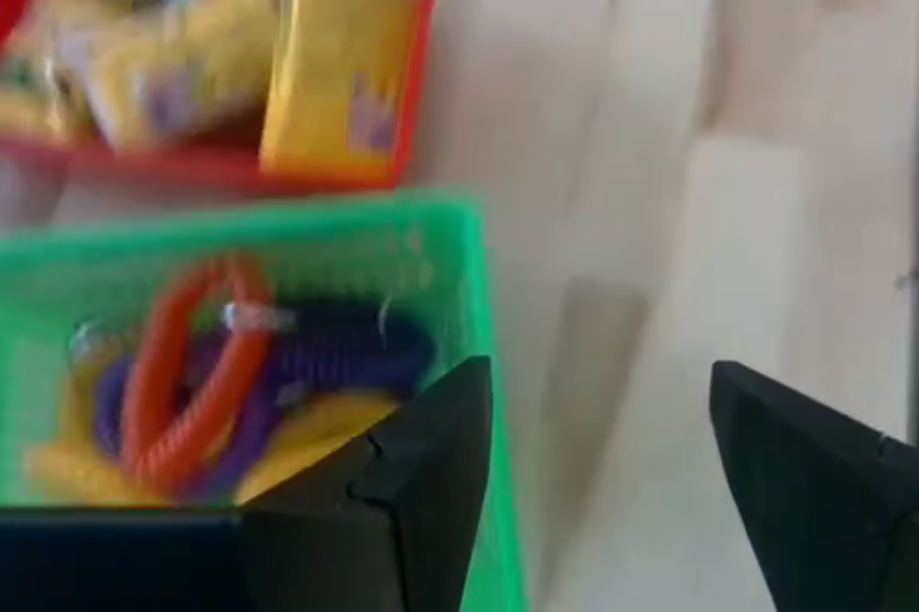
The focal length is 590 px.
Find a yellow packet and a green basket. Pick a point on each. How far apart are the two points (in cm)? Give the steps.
Yellow packet: pixel (344, 44), depth ≈ 17.5 cm
Green basket: pixel (391, 245), depth ≈ 17.4 cm
Gap across the image ≈ 6.2 cm
Depth gap = 17.5 - 17.4 = 0.1 cm
Distance = √(gap across the image² + depth gap²) = √(6.2² + 0.1²) = 6.2 cm
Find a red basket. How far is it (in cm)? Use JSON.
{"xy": [214, 161], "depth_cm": 16.6}
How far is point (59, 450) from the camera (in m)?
0.15
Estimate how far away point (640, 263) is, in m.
0.22
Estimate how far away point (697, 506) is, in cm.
20.1
